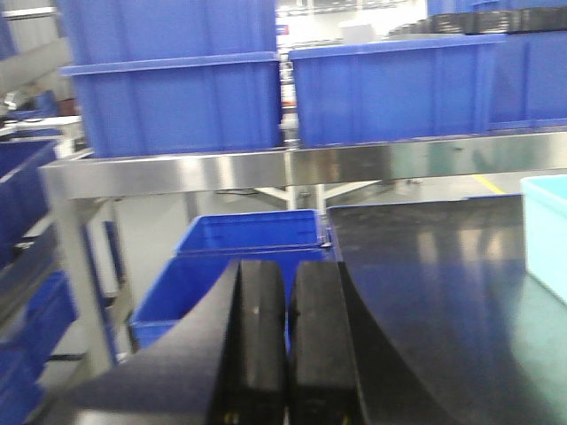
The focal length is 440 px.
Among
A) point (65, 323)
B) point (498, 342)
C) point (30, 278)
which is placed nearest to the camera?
point (498, 342)

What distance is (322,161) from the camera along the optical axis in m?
0.70

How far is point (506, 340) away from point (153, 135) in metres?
0.60

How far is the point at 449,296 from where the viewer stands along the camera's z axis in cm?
44.1

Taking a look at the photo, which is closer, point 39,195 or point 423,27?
point 423,27

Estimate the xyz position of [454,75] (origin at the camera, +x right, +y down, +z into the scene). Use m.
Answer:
(0.294, -0.192, 0.722)

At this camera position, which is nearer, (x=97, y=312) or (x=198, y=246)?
(x=97, y=312)

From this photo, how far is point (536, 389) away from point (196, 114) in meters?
0.60

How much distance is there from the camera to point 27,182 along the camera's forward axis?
120.5cm

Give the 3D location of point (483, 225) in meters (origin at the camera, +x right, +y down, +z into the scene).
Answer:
(0.289, 0.046, 0.611)

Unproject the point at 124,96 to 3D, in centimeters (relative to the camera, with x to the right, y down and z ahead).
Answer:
(-25.1, -16.2, 73.4)

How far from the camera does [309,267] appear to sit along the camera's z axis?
11.1cm

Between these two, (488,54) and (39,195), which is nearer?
(488,54)

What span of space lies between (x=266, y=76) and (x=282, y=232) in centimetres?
86.8

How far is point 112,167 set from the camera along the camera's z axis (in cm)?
72.0

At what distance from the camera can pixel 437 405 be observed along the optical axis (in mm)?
70

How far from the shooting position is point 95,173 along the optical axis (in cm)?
72.4

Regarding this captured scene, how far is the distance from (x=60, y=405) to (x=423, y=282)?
462mm

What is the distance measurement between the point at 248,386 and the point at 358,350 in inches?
0.85

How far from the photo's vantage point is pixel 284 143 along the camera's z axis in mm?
795

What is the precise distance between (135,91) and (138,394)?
72.9 cm

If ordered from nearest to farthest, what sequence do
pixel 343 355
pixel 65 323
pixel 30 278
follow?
pixel 343 355 → pixel 30 278 → pixel 65 323

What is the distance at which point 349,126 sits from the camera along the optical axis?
2.457ft
